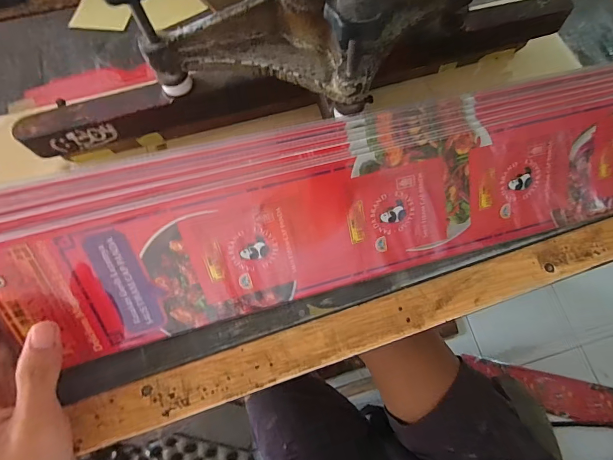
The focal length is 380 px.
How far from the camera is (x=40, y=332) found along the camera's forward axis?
24.4 centimetres

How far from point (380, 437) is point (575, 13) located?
569 millimetres

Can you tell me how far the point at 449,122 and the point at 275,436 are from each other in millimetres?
447

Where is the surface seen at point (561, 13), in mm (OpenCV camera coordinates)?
(238, -201, 317)

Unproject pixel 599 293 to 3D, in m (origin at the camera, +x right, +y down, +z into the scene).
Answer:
(0.867, 0.188, 1.068)

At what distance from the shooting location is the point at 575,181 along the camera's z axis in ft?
0.958

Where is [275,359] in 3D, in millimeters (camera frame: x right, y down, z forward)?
(-22, 97, 303)

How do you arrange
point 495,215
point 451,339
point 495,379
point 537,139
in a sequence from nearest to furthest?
point 537,139 < point 495,215 < point 495,379 < point 451,339

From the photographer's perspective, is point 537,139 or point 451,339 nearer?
point 537,139

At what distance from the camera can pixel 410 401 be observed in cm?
46.4

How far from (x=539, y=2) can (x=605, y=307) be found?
108.6cm

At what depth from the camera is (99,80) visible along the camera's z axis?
39.2 centimetres

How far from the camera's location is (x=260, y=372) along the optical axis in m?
0.301

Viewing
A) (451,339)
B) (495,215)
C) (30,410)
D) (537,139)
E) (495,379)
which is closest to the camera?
(30,410)

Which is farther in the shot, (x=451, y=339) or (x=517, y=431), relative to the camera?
(x=451, y=339)

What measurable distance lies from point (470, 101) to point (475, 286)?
0.493 ft

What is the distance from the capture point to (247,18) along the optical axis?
25.4 cm

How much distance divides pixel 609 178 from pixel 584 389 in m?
1.108

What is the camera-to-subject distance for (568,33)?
1.249 ft

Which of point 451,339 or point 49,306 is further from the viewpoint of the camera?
point 451,339

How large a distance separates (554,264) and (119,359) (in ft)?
1.163

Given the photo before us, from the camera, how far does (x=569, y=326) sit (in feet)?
3.734

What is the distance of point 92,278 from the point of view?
0.902 feet
